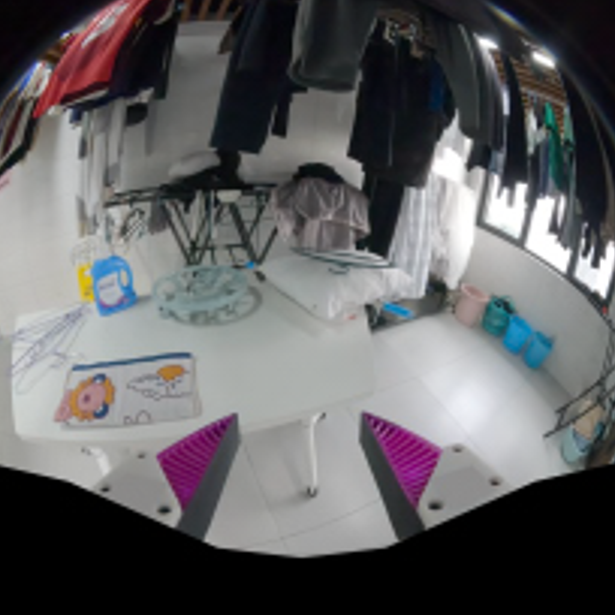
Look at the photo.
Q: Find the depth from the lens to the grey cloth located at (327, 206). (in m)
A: The grey cloth located at (327, 206) sits about 1.372 m away.
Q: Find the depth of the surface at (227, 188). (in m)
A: The surface at (227, 188) sits about 1.256 m away.
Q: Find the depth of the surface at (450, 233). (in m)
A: The surface at (450, 233) sits about 2.146 m away.
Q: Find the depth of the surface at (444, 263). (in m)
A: The surface at (444, 263) sits about 2.421 m away.
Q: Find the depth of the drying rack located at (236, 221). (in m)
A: The drying rack located at (236, 221) sits about 1.328 m away.
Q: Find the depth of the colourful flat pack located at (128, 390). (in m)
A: The colourful flat pack located at (128, 390) sits about 0.445 m away.
